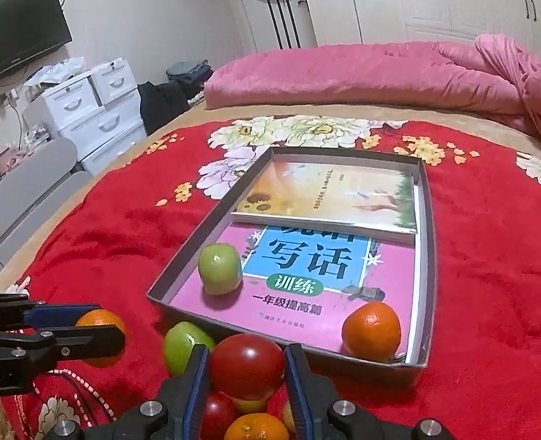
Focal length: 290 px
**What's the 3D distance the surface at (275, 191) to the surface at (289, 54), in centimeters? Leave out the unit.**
69.2

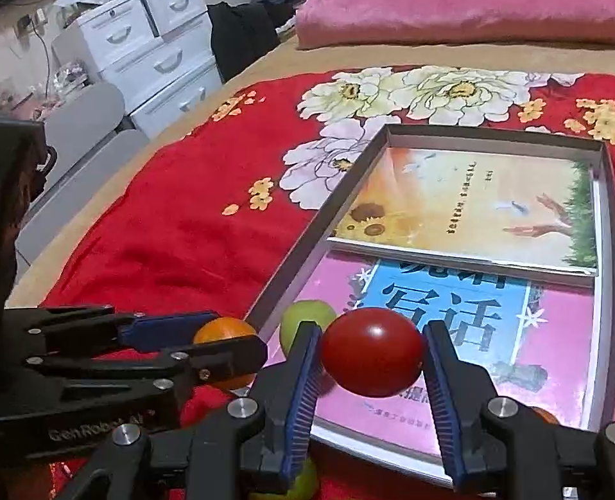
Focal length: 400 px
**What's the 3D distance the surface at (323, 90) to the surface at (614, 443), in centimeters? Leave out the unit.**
54.3

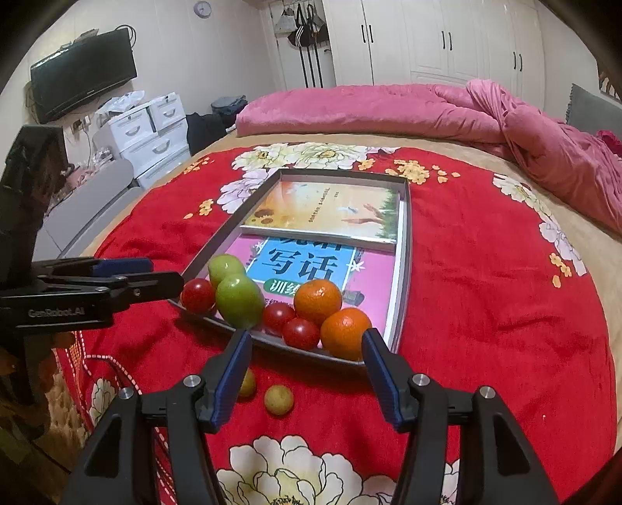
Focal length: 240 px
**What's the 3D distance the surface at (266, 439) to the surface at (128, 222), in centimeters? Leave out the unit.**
50.3

